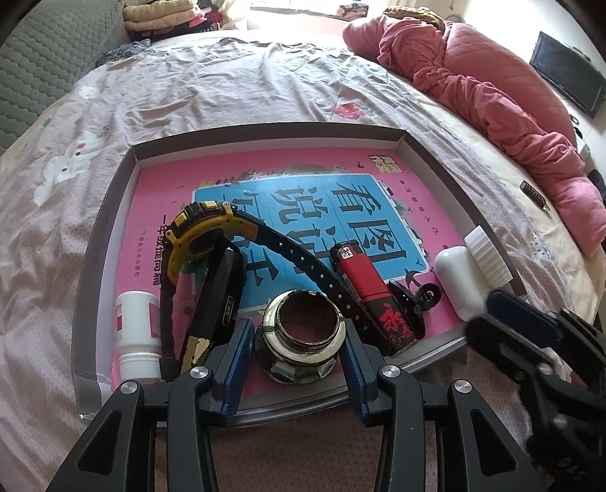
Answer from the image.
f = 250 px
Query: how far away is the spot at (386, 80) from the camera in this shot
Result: 49.7 cm
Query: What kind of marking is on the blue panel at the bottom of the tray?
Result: Large dark Chinese characters
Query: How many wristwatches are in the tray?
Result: There is one wristwatch in the tray.
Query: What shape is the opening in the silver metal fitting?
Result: Round
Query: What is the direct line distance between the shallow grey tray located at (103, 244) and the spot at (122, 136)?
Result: 20.4 cm
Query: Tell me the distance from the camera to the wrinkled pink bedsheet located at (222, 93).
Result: 32.4 cm
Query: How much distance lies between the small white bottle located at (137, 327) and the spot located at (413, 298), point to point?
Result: 15.7 cm
